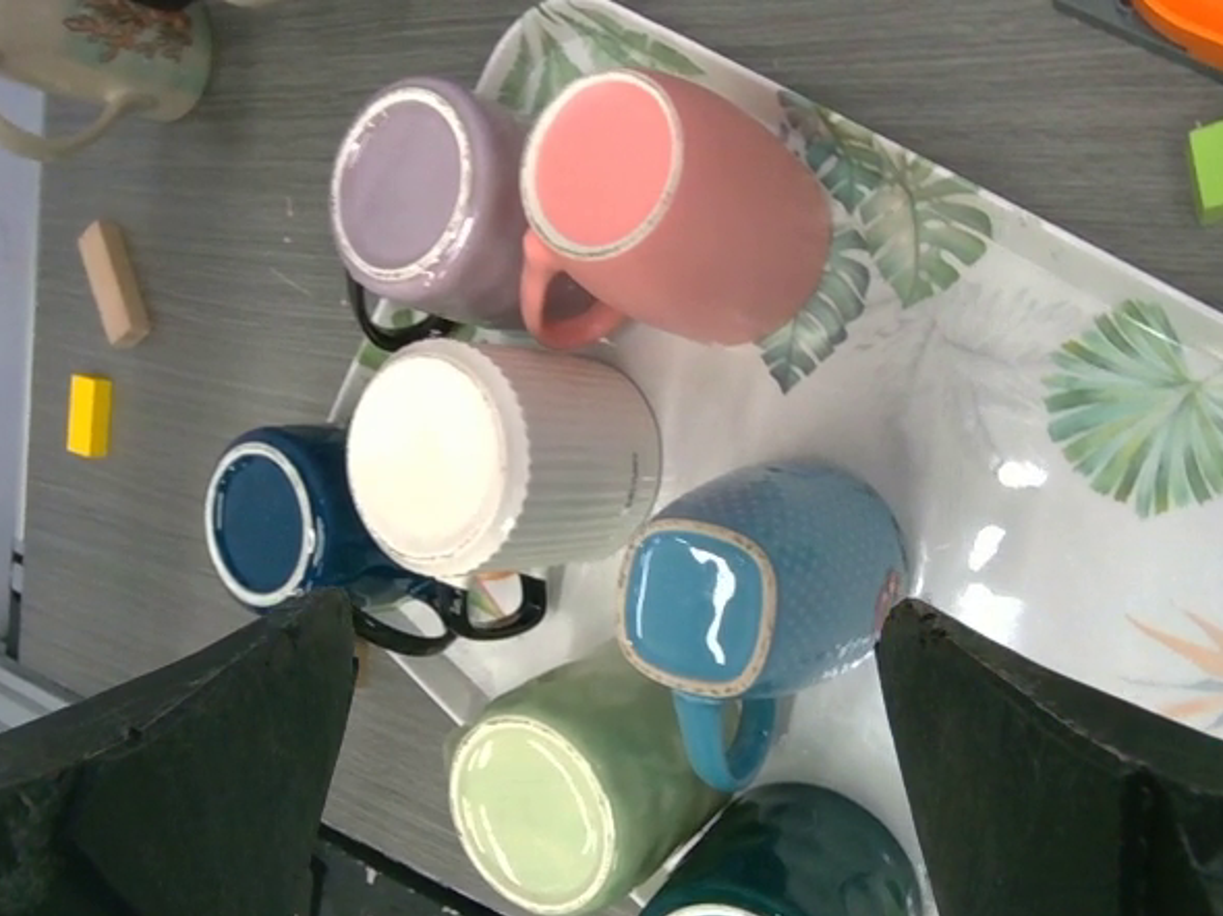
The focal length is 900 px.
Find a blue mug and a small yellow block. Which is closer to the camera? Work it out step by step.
Blue mug: pixel (761, 581), depth ≈ 24.8 cm
Small yellow block: pixel (90, 388), depth ≈ 56.8 cm
Depths: 24.8 < 56.8
Closer: blue mug
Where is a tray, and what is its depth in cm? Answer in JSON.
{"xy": [1195, 519], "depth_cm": 28.7}
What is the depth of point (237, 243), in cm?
50.7
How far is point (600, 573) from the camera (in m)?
0.394
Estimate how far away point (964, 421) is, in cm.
31.9
